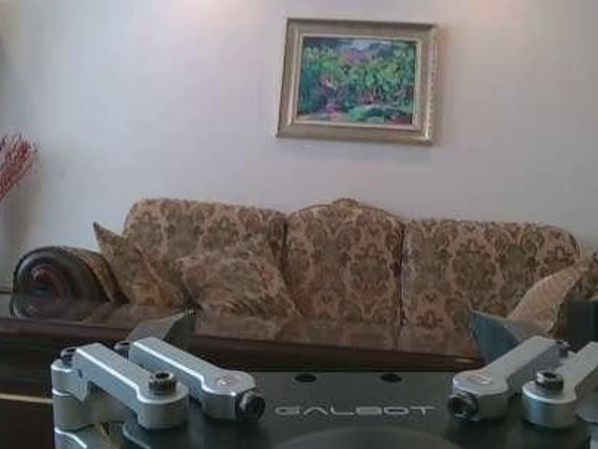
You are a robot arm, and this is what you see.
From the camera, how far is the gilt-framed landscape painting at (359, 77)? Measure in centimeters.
~300.7 centimeters
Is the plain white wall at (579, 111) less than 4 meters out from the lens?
Yes
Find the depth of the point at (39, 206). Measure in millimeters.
~3072 millimeters
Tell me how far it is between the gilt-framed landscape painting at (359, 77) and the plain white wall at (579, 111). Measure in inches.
~44.8 inches
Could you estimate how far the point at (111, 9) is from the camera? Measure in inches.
~125.5 inches
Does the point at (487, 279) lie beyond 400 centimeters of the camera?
No
